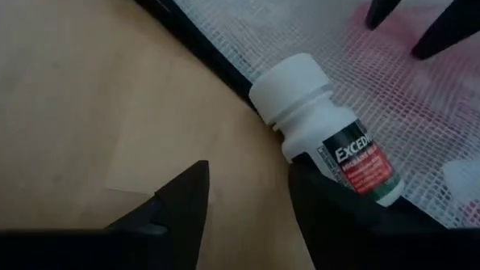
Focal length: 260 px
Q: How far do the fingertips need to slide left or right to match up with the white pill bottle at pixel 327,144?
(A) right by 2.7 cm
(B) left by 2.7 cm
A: A
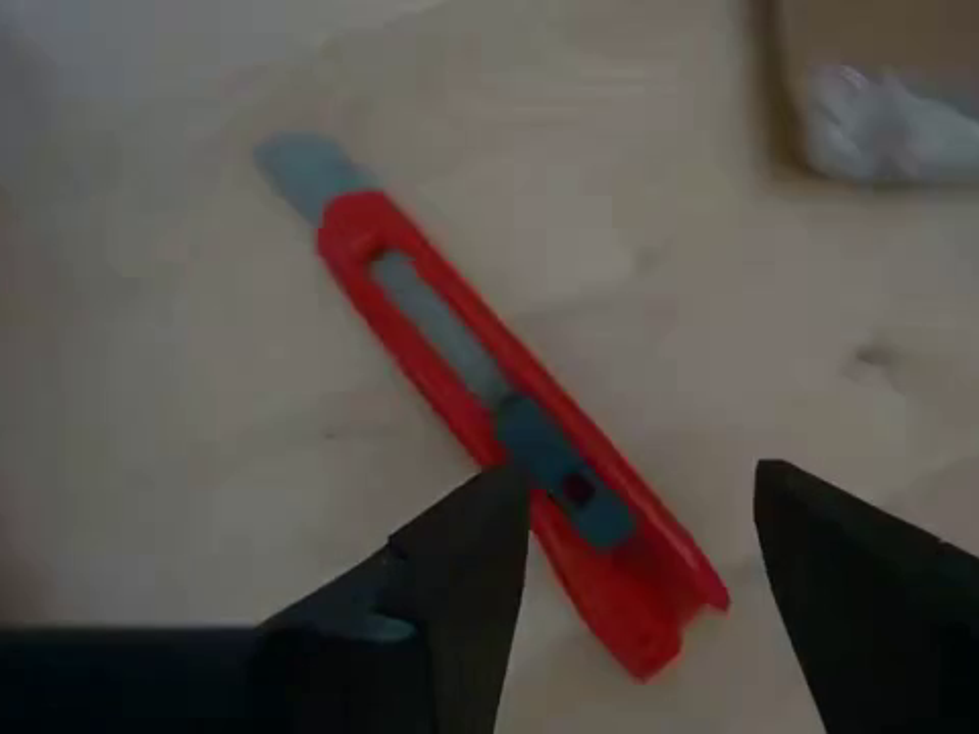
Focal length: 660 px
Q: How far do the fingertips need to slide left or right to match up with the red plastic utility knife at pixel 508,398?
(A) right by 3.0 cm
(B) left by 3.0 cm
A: B
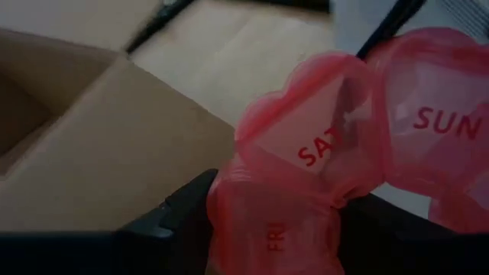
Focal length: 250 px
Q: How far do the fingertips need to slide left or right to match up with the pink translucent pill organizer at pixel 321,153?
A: right by 1.3 cm
